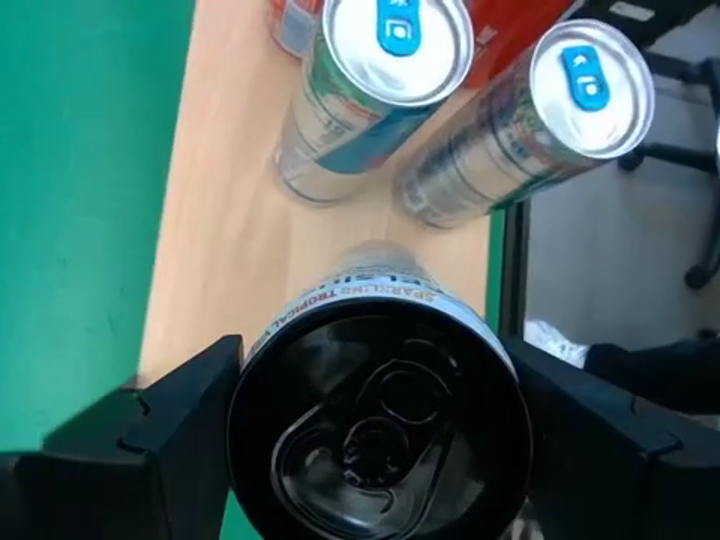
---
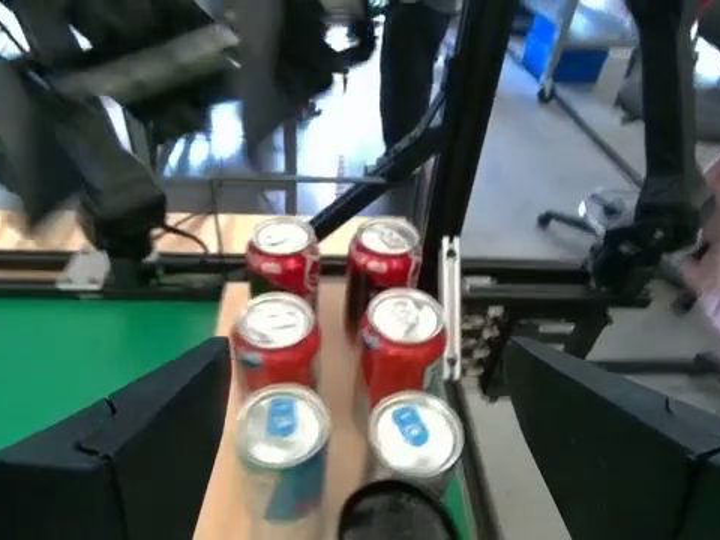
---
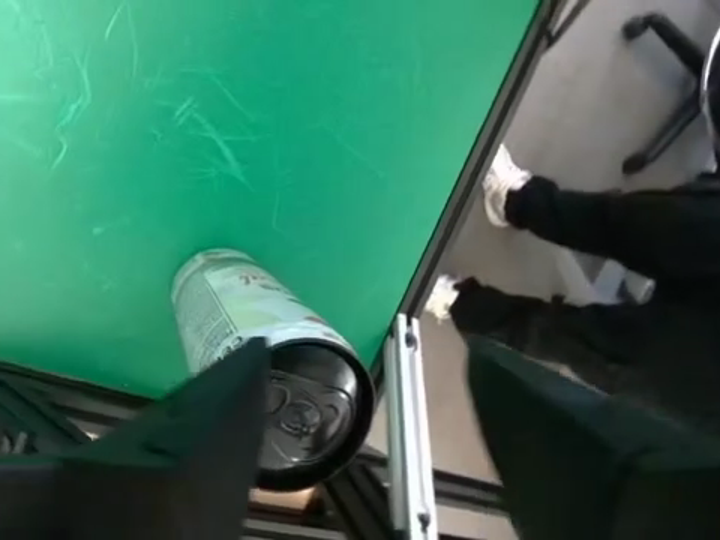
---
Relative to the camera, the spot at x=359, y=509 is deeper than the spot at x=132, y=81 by 5.3 cm.
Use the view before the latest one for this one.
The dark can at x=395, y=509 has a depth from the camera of 22.1 cm.
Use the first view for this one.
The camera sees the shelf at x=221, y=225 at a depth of 27.4 cm.
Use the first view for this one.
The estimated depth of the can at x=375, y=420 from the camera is 9.1 cm.
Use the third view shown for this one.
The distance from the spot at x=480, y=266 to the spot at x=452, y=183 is 115.5 cm.
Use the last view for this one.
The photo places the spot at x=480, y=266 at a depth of 145.8 cm.
